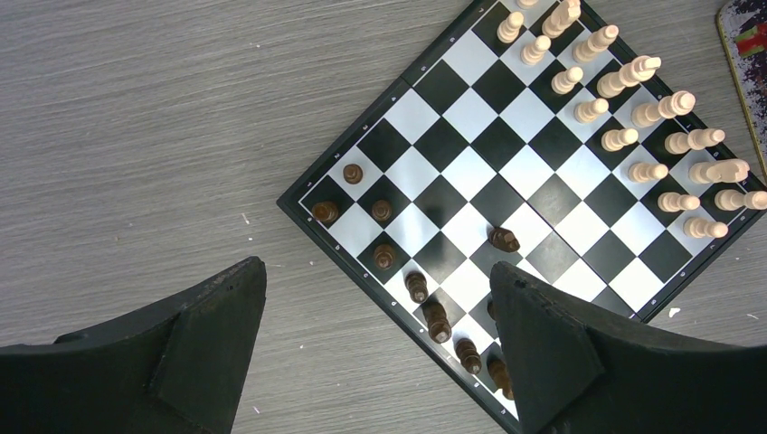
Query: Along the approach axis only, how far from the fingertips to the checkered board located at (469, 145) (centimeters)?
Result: 16.0
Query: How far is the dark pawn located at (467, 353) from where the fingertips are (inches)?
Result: 7.0
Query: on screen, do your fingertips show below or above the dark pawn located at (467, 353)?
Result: above
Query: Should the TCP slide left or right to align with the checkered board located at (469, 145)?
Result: right
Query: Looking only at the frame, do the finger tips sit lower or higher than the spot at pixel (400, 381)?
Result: higher
